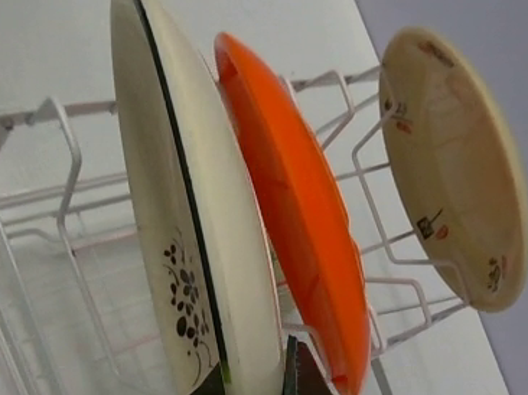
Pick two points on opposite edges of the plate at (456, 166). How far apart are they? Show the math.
True size ~ 14.1 cm
Opposite edges: (410, 28), (503, 309)
Apparent size = sqrt((503 - 410)**2 + (309 - 28)**2) = 296 px
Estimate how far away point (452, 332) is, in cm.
70.4
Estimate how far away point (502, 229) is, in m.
0.26
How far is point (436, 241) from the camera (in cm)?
35.2
